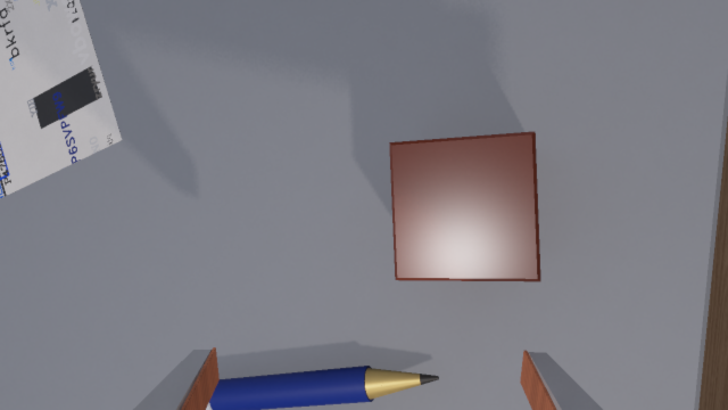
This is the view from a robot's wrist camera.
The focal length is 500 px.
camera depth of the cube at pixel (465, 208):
14.7 cm
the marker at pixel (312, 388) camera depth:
19.6 cm
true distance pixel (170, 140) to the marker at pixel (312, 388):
12.7 cm
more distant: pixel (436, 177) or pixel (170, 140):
Pixel (170, 140)
